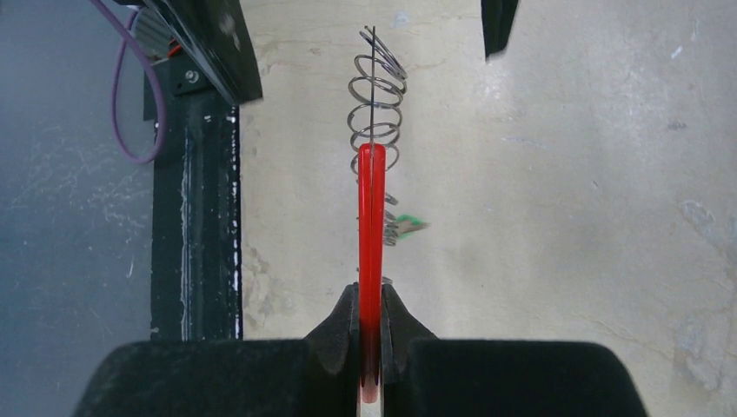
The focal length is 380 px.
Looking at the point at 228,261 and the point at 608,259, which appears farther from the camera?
the point at 228,261

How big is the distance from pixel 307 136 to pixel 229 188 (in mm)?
100

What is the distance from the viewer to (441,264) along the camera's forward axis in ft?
1.000

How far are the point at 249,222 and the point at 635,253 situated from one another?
0.328 metres

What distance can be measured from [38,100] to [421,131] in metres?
0.552

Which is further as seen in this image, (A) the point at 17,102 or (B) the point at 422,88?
(A) the point at 17,102

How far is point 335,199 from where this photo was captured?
1.133 ft

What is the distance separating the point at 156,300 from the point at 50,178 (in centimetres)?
25.3

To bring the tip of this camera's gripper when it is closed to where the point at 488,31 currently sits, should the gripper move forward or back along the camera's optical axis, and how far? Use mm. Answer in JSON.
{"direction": "back", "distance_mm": 43}

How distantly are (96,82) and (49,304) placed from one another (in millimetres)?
285

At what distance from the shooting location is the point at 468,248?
0.299 metres

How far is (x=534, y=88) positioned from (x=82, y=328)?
543 mm

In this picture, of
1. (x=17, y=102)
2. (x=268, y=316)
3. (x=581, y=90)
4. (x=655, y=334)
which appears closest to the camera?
(x=655, y=334)

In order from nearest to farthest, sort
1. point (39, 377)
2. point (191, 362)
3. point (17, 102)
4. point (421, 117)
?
point (191, 362) → point (421, 117) → point (39, 377) → point (17, 102)

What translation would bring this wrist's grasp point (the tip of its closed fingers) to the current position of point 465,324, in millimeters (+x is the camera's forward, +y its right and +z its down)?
(147, 73, 51)

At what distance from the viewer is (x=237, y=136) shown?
0.394 meters

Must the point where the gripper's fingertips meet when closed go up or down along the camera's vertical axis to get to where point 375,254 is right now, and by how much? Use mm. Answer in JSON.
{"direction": "up", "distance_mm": 25}

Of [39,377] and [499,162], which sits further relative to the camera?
[39,377]

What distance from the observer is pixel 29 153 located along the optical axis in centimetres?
51.2

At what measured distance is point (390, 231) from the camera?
32.3 centimetres

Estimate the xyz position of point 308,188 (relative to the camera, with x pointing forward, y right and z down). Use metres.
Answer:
(0.357, -0.063, -0.023)

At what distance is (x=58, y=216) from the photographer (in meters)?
0.475

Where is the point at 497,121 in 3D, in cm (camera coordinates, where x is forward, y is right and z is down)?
(30.1, 9.8, -7.3)

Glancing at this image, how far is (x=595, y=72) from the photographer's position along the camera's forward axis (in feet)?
0.917

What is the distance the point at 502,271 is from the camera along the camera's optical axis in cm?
28.8

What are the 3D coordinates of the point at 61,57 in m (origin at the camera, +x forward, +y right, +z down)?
(0.511, -0.430, -0.212)

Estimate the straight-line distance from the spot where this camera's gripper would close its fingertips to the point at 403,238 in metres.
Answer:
0.175
